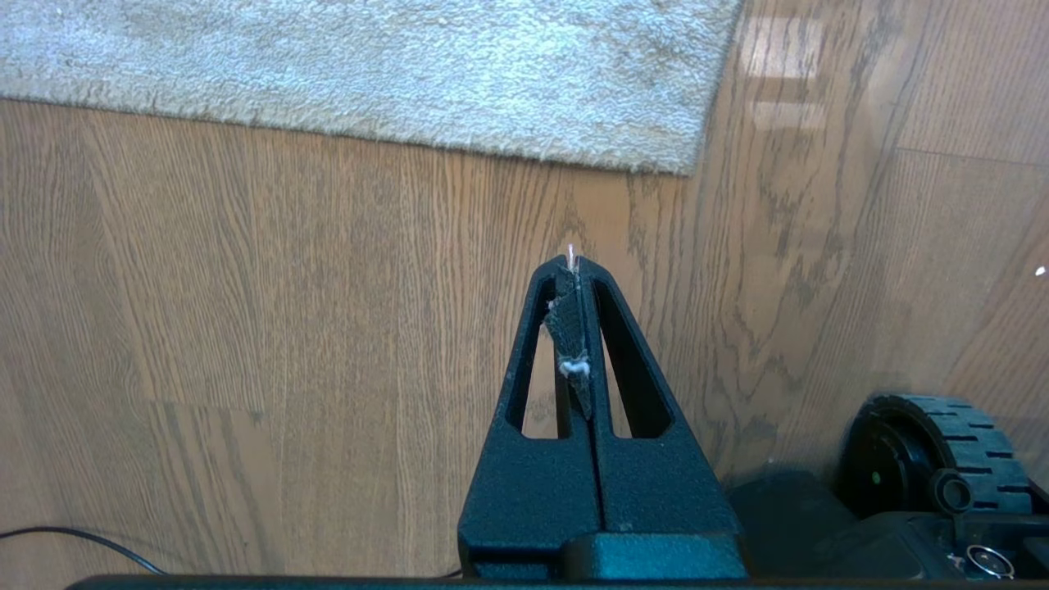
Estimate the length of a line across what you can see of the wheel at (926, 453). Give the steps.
Physical span ~ 13.8 cm
Edge pixels: (842, 455), (1012, 451)
Span in pixels = sqrt((1012 - 842)**2 + (455 - 451)**2) = 170 px
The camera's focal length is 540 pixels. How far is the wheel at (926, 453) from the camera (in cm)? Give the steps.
Distance = focal length * physical span / span in pixels = 540 * 13.8 / 170 = 43.8 cm
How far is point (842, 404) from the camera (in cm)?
51.2
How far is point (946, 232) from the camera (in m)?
0.439
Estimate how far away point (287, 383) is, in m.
0.521
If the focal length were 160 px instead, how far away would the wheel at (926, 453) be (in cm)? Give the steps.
Distance = focal length * physical span / span in pixels = 160 * 13.8 / 170 = 13.0 cm
